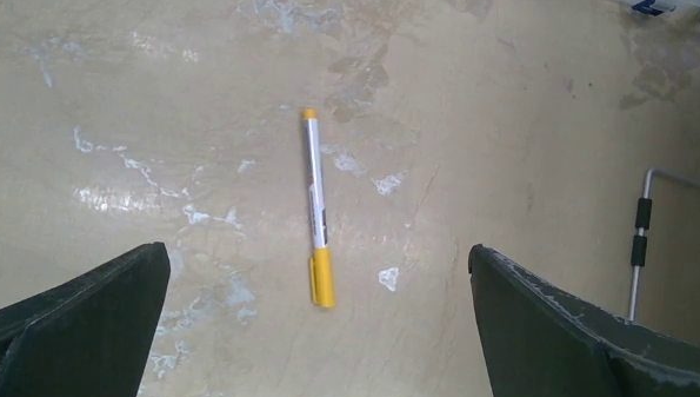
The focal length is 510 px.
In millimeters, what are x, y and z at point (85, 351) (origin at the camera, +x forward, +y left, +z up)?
(101, 53, -30)

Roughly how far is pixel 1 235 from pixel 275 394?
204 mm

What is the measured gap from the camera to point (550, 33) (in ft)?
1.430

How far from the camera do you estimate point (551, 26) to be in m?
0.437

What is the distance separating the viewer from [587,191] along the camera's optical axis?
43.2 centimetres

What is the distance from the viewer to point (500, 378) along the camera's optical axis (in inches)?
4.81

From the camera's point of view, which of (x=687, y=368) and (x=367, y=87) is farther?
(x=367, y=87)

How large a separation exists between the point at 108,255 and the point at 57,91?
114 mm

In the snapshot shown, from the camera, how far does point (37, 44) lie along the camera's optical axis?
1.068ft

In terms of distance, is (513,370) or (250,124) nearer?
(513,370)

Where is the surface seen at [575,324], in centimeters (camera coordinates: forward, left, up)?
(8.9, -3.9, -2.2)

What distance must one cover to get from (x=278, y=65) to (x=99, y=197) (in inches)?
6.04

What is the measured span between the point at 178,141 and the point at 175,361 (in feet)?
0.478

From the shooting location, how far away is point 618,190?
44.1 centimetres

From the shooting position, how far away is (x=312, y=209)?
14.27 inches

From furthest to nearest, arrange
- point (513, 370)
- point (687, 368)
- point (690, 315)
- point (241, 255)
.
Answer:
point (690, 315) > point (241, 255) > point (513, 370) > point (687, 368)

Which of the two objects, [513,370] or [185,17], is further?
[185,17]

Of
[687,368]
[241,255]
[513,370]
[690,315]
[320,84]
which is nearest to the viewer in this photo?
[687,368]

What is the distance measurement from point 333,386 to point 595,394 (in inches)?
12.04

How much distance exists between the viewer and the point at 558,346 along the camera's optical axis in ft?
0.295

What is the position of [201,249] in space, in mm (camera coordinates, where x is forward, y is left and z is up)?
(344, 101, -34)

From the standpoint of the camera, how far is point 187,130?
347mm

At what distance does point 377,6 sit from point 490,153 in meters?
0.149
